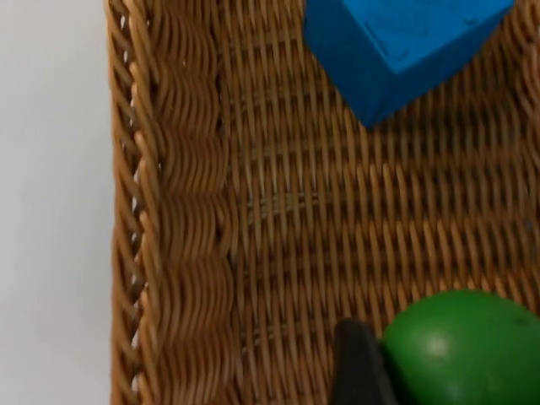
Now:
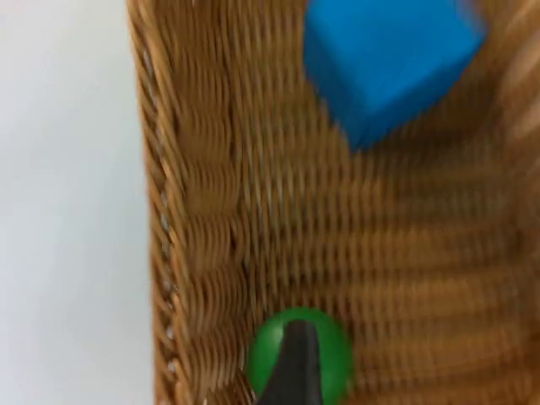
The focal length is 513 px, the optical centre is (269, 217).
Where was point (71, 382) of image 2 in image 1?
[20, 394]
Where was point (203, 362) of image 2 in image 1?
[177, 377]
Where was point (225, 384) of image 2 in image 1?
[204, 403]
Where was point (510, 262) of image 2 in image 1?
[537, 260]
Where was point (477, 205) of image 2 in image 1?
[500, 193]
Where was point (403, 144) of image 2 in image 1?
[417, 121]
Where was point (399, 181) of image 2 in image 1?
[411, 164]
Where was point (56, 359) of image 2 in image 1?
[3, 367]
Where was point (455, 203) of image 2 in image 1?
[475, 191]
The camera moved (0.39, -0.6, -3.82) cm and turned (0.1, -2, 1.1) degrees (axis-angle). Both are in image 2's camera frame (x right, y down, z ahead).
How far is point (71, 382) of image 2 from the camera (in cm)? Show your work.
Same point in image 1: (20, 394)
Lens distortion: small
Corrected for the turn = (20, 394) rotated by (-0.1, 2, -1.1) degrees = (45, 397)
Parallax in x = 45 - 71 = -26 px
Pixels from centre = 45 - 269 = -224 px
Depth = (focal length · move right - pixels from centre · move ahead) / parallax = (513 · 0.39 - (-224) · (-3.82)) / (-26) = (200.07 - 855.68) / (-26) = -655.61 / (-26) = 25.2 cm
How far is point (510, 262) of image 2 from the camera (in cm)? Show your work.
Same point in image 1: (537, 260)
Lens distortion: small
Corrected for the turn = (537, 260) rotated by (-0.1, 2, -1.1) degrees = (561, 256)
Parallax in x = 561 - 510 = 51 px
Pixels from centre = 561 - 269 = 292 px
Depth = (focal length · move right - pixels from centre · move ahead) / parallax = (513 · 0.39 - 292 · (-3.82)) / 51 = (200.07 - (-1115.44)) / 51 = 1315.51 / 51 = 25.8 cm
